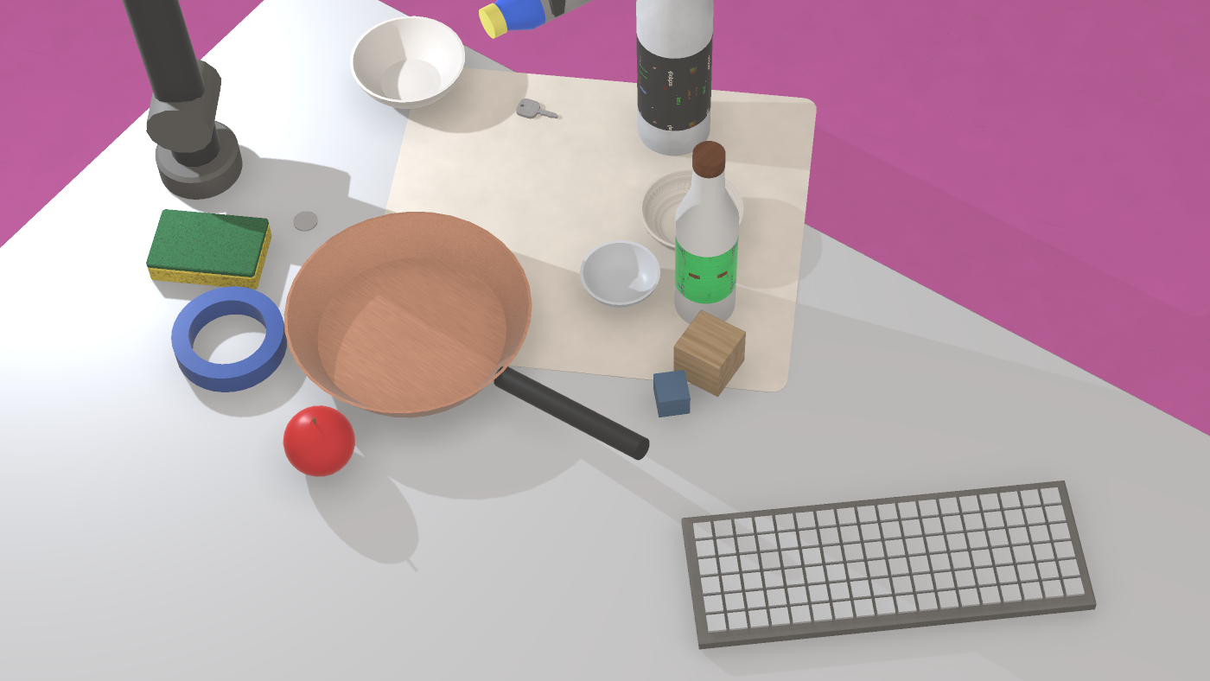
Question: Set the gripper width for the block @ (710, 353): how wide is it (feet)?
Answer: 0.2

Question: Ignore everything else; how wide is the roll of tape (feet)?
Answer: 0.4

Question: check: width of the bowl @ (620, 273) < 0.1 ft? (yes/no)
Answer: no

